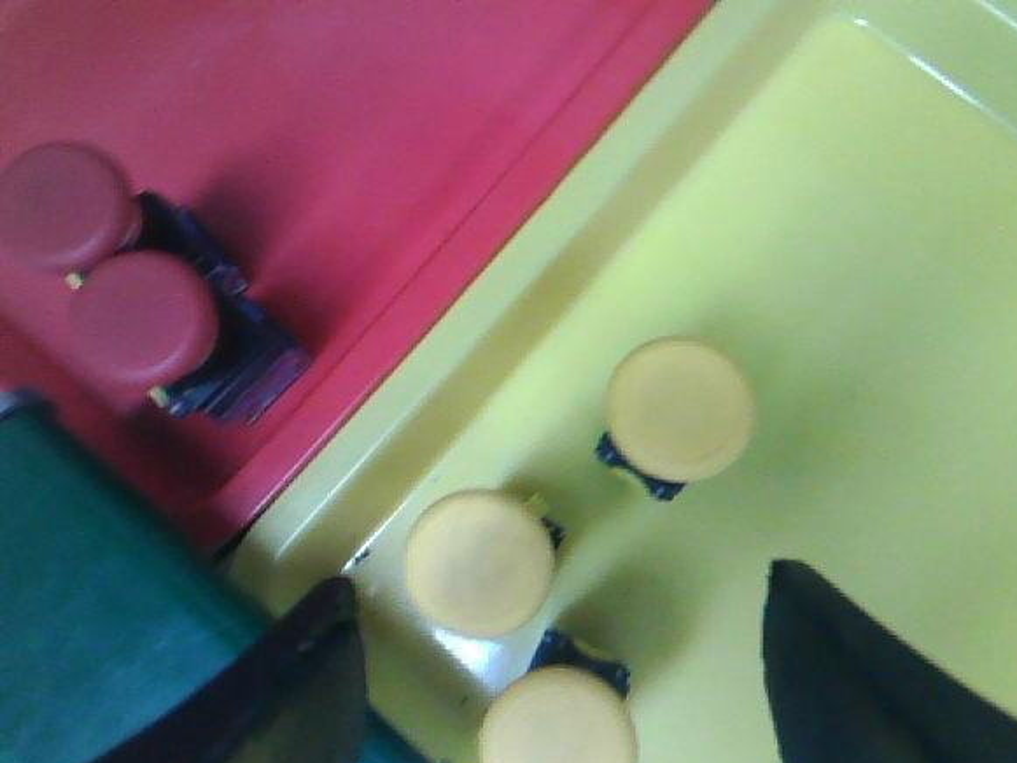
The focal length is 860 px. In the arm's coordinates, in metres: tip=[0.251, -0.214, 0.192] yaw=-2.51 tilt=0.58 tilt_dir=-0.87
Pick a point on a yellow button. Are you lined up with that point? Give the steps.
Yellow button: at (557, 742)
Going straight down, the gripper lands at: (600, 612)
Offset right in the picture ≈ -0.010 m
Offset up in the picture ≈ -0.029 m
Picture right, in the arm's axes = (cos(yaw), sin(yaw)) = (cos(-2.51), sin(-2.51)) = (-0.807, -0.590)
Picture up, in the arm's axes = (-sin(yaw), cos(yaw)) = (0.590, -0.807)
Move = offset right × picture right + offset up × picture up = -0.010 × (-0.807, -0.590) + (-0.029) × (0.590, -0.807) = (-0.009, 0.029) m
Target = tip + move = (0.251, -0.214) + (-0.009, 0.029) = (0.242, -0.185) m
Length of the move = √((-0.009)² + 0.029²) = 0.030 m
Lined up (within 0.02 m)? 0.030 ≥ 0.02, so no
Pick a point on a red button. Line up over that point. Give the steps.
Red button: at (67, 205)
Going straight down, the gripper lands at: (600, 612)
Offset right in the picture ≈ -0.138 m
Offset up in the picture ≈ 0.111 m
Picture right, in the arm's axes = (cos(yaw), sin(yaw)) = (cos(-2.51), sin(-2.51)) = (-0.807, -0.590)
Picture up, in the arm's axes = (-sin(yaw), cos(yaw)) = (0.590, -0.807)
Move = offset right × picture right + offset up × picture up = -0.138 × (-0.807, -0.590) + 0.111 × (0.590, -0.807) = (0.177, -0.008) m
Target = tip + move = (0.251, -0.214) + (0.177, -0.008) = (0.428, -0.222) m
Length of the move = √(0.177² + (-0.008)²) = 0.177 m
Lined up before moving (within 0.02 m)? 0.177 ≥ 0.02, so no
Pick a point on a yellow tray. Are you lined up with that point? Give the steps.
Yellow tray: at (862, 193)
Going straight down, the gripper lands at: (600, 612)
Offset right in the picture ≈ 0.096 m
Offset up in the picture ≈ 0.142 m
Picture right, in the arm's axes = (cos(yaw), sin(yaw)) = (cos(-2.51), sin(-2.51)) = (-0.807, -0.590)
Picture up, in the arm's axes = (-sin(yaw), cos(yaw)) = (0.590, -0.807)
Move = offset right × picture right + offset up × picture up = 0.096 × (-0.807, -0.590) + 0.142 × (0.590, -0.807) = (0.006, -0.171) m
Target = tip + move = (0.251, -0.214) + (0.006, -0.171) = (0.257, -0.385) m
Length of the move = √(0.006² + (-0.171)²) = 0.171 m
Lined up (within 0.02 m)? 0.171 ≥ 0.02, so no
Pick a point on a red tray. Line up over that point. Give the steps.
Red tray: at (363, 144)
Going straight down, the gripper lands at: (600, 612)
Offset right in the picture ≈ -0.080 m
Offset up in the picture ≈ 0.166 m
Picture right, in the arm's axes = (cos(yaw), sin(yaw)) = (cos(-2.51), sin(-2.51)) = (-0.807, -0.590)
Picture up, in the arm's axes = (-sin(yaw), cos(yaw)) = (0.590, -0.807)
Move = offset right × picture right + offset up × picture up = -0.080 × (-0.807, -0.590) + 0.166 × (0.590, -0.807) = (0.163, -0.087) m
Target = tip + move = (0.251, -0.214) + (0.163, -0.087) = (0.414, -0.301) m
Length of the move = √(0.163² + (-0.087)²) = 0.185 m
Lined up before moving (within 0.02 m)? 0.185 ≥ 0.02, so no
